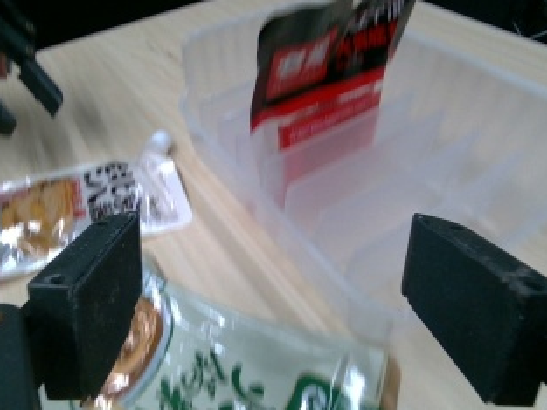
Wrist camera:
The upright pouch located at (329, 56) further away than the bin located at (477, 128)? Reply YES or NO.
NO.
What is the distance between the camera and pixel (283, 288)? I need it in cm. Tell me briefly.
It's roughly 23.5 centimeters from the lens.
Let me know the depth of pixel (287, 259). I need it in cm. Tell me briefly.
Close to 24.9 centimeters.
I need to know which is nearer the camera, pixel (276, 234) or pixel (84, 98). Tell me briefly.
Pixel (276, 234), it seems.
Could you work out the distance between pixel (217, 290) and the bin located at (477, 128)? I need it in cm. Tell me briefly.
Roughly 18.9 centimeters.
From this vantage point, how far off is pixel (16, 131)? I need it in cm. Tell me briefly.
Maybe 34.1 centimeters.
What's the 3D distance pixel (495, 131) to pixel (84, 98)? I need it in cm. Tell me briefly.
~36.2 centimeters
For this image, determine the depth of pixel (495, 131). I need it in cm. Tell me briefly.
Looks like 23.9 centimeters.
